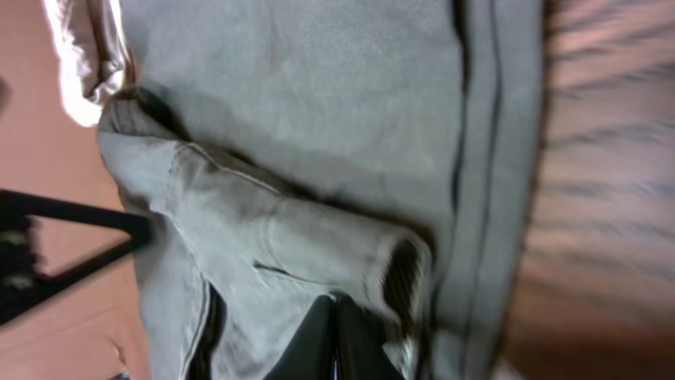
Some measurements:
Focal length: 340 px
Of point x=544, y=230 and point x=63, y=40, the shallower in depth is point x=544, y=230.
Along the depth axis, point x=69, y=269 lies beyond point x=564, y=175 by 11 cm.
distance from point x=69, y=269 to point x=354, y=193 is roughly 17 cm
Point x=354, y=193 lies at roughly 10 cm from the camera.
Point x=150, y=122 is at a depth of 19 cm.
